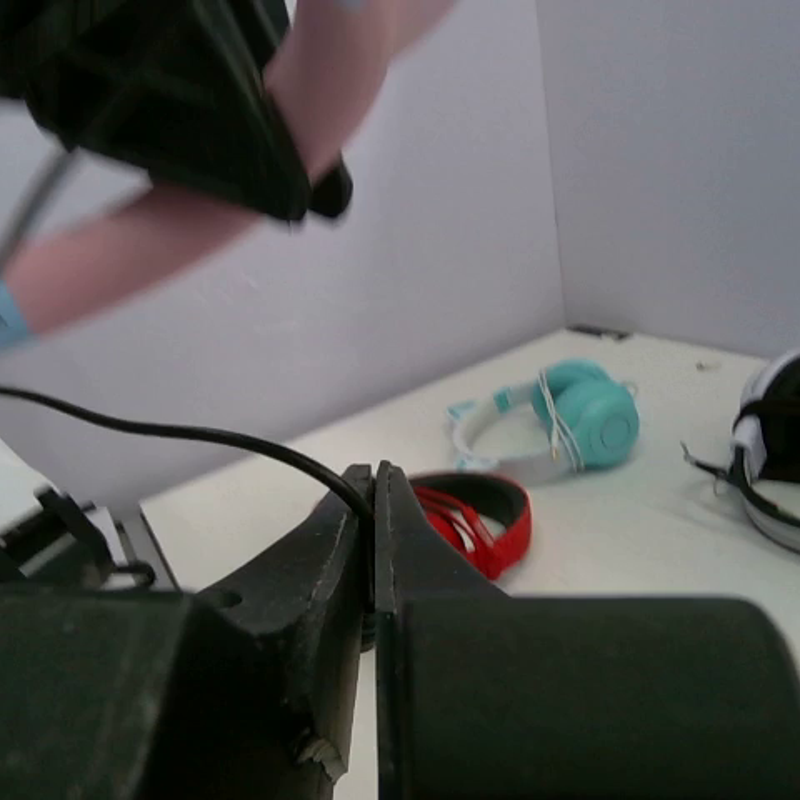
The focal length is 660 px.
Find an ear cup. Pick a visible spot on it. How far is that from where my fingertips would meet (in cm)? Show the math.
Where the fingertips would meet: pixel (372, 482), depth: about 14.9 cm
Ear cup: pixel (597, 409), depth: about 61.2 cm
Ahead = object depth - fingertip depth = 61.2 - 14.9 = 46.3 cm
Right of the fingertips: about 19.1 cm
Down from the fingertips: about -1.7 cm
Straight-line distance = sqrt(ahead^2 + right^2 + down^2) = sqrt(46.3^2 + 19.1^2 + (-1.7)^2) = 50.1 cm
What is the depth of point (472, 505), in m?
0.60
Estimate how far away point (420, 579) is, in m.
0.08
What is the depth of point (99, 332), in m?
0.71
